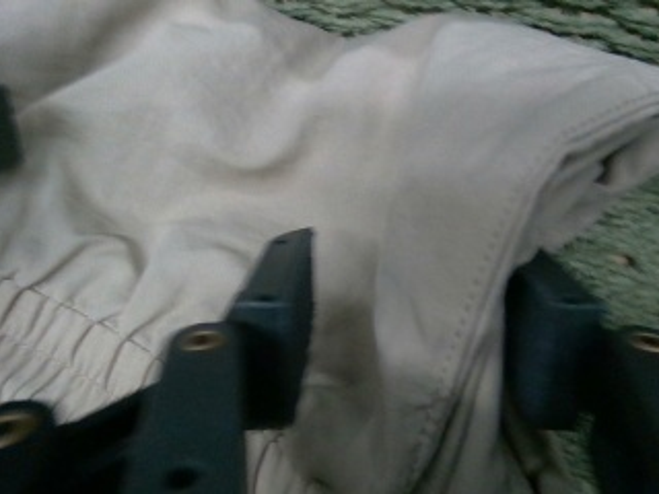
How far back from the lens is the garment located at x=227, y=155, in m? ~0.136 metres
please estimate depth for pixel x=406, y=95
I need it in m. ~0.121 metres
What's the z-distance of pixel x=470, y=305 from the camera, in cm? ~7.8 centimetres
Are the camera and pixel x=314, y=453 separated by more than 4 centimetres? Yes
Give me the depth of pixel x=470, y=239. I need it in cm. ~8.1 centimetres
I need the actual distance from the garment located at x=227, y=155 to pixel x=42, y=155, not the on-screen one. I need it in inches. ~2.5 inches
